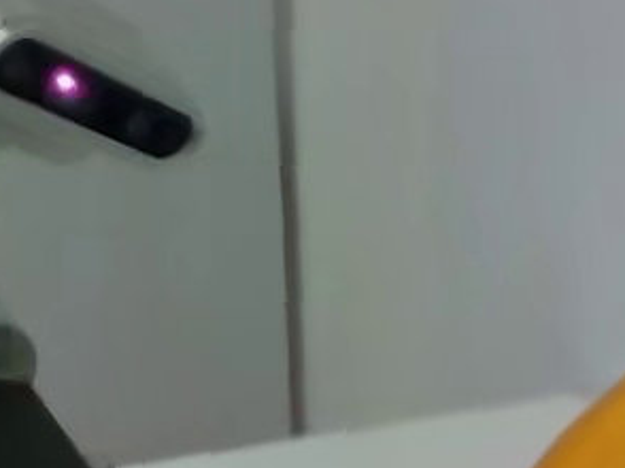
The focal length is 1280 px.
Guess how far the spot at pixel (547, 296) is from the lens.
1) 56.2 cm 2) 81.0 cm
2
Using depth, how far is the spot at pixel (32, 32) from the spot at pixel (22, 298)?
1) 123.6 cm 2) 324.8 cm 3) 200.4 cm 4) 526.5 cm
1
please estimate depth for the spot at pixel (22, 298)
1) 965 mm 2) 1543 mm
2
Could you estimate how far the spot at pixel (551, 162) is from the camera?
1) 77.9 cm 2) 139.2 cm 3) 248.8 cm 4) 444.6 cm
1
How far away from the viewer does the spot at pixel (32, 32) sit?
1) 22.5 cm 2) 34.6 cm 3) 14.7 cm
2
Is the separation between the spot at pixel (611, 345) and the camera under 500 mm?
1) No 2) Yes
1
